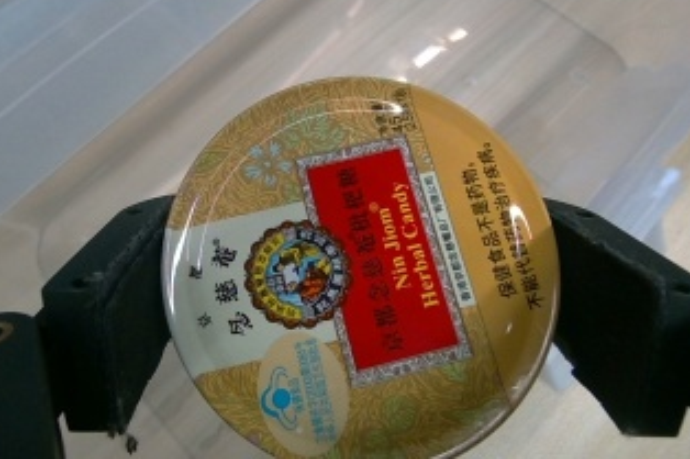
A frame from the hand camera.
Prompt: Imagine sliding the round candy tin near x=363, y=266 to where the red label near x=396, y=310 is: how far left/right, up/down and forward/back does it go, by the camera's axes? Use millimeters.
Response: 5 mm right, 7 mm down, 1 mm back

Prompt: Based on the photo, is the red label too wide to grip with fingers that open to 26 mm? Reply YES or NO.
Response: NO

